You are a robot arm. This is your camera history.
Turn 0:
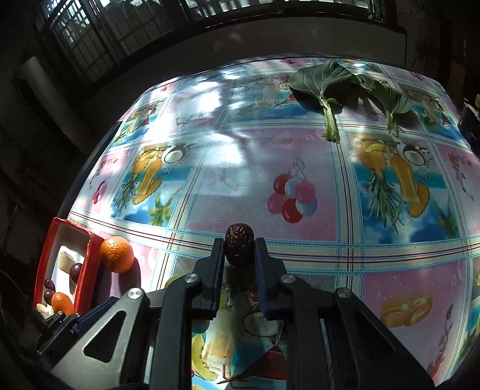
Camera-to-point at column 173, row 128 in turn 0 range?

0.266 meters

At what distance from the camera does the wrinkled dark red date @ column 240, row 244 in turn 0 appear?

0.117 meters

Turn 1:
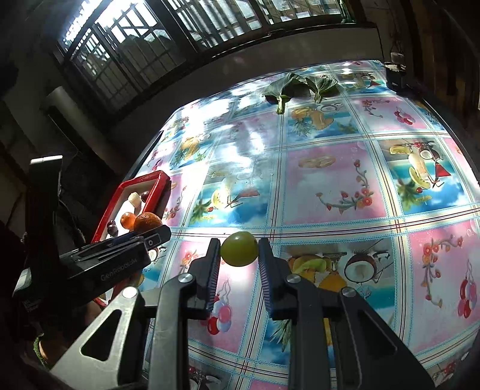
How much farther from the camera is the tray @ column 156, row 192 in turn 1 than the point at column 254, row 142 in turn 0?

0.142 meters

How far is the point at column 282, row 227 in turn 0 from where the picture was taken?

0.135 meters

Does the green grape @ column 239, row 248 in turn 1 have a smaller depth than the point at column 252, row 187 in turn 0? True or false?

true

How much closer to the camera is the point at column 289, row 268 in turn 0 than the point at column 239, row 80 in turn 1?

1.018 meters

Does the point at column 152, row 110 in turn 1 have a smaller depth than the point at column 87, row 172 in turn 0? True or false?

false

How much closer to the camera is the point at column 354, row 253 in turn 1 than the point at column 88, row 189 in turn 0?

0.121 meters

